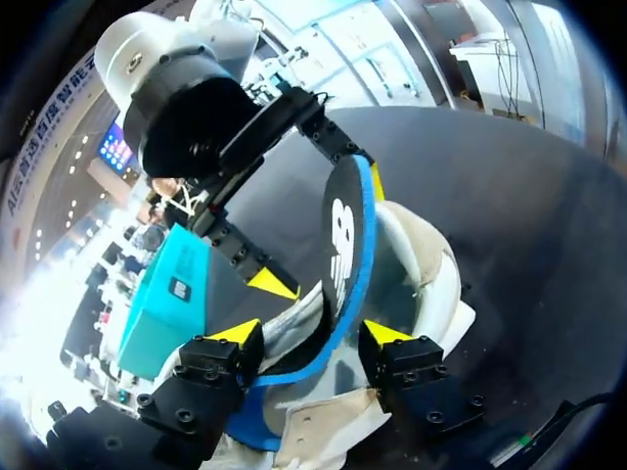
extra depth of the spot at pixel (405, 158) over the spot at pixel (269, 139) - 168 mm
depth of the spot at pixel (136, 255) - 3718 mm
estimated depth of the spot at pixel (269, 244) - 399 mm
